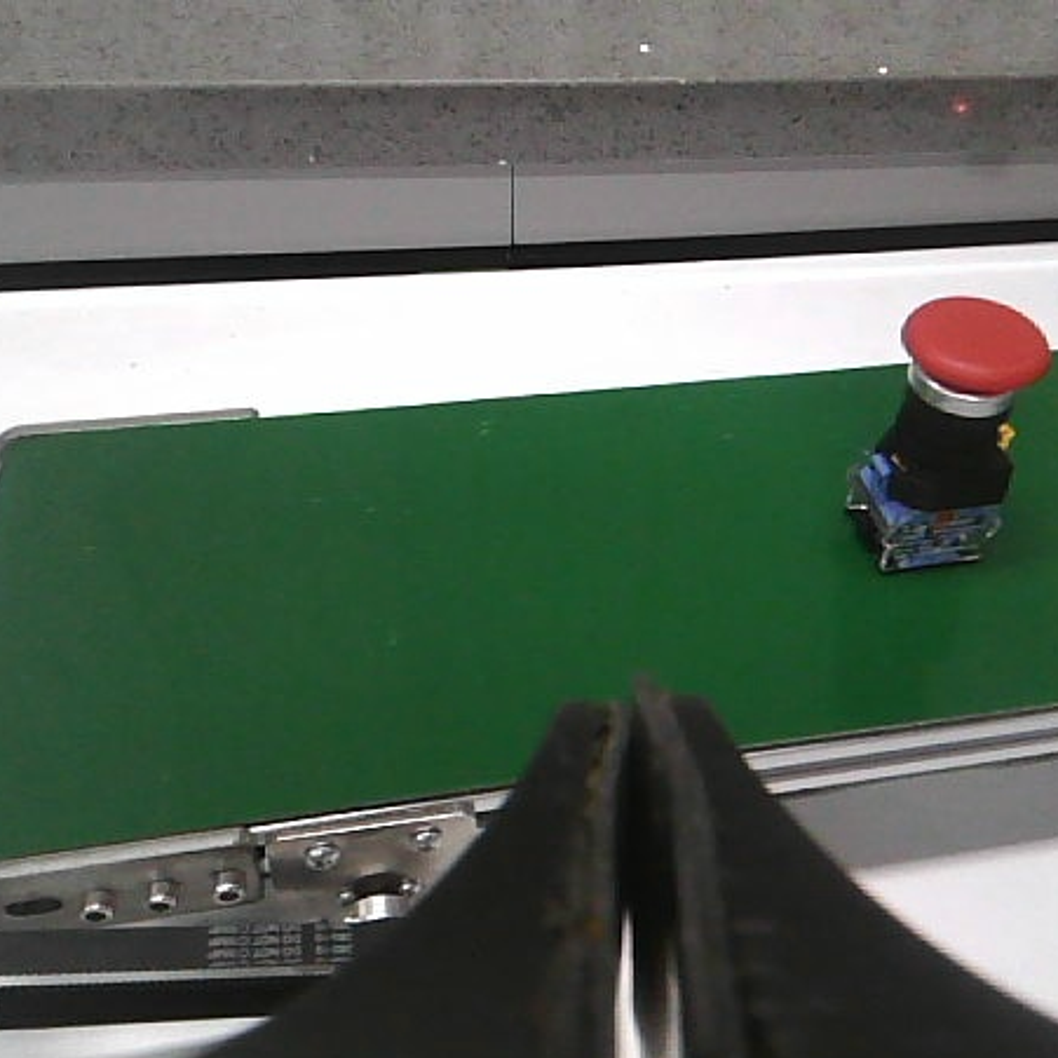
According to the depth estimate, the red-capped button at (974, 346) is 29.2 cm from the camera.
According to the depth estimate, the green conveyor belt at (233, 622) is 31.5 cm from the camera.
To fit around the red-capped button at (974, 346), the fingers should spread 3.6 cm.
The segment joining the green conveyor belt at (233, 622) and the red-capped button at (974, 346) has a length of 20.9 cm.
